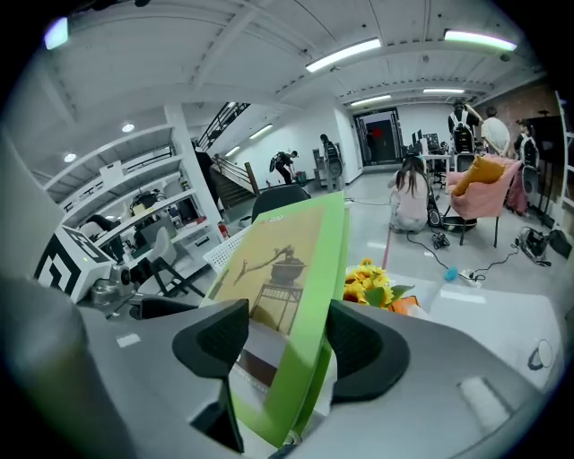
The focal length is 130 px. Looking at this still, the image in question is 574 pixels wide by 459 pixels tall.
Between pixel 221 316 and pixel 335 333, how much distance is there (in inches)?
2.76

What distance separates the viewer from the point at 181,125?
4.393ft

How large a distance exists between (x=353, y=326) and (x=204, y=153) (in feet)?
8.737

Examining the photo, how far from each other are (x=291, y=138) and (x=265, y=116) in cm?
112.2

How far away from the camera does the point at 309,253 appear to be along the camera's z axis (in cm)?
11.2

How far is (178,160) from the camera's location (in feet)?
4.038

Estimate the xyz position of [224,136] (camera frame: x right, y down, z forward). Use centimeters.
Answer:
(-244.1, -377.7, 431.1)

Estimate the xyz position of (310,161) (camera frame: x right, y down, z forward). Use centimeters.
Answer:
(75.6, -237.5, 410.7)

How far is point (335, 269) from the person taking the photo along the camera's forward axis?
0.314ft

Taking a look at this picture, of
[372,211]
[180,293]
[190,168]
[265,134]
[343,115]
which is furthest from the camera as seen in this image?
[265,134]

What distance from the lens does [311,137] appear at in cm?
365.1

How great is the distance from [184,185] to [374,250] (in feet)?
7.558

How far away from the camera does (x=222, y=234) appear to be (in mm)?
1930

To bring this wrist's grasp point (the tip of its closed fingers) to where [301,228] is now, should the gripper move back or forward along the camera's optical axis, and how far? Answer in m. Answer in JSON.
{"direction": "forward", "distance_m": 0.026}

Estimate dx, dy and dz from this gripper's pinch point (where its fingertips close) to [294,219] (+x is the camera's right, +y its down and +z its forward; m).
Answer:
(0.014, -0.069, 0.038)

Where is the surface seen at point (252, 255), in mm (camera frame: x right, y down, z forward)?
(-37, 23, 139)

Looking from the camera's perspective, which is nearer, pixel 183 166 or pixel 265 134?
pixel 183 166

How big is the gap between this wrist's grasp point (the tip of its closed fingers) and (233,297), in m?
0.058

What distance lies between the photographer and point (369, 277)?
0.932ft

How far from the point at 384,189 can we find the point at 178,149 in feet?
12.856

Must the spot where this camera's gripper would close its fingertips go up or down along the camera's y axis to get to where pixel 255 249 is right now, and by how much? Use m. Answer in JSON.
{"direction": "up", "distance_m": 0.036}

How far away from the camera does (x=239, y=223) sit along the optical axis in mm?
2467

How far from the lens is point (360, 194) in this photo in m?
2.782

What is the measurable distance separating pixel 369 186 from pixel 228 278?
399.3 cm

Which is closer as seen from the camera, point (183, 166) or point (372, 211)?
point (183, 166)

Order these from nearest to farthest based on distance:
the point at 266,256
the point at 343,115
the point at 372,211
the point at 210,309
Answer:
the point at 210,309 → the point at 266,256 → the point at 372,211 → the point at 343,115

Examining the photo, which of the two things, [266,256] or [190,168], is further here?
[190,168]
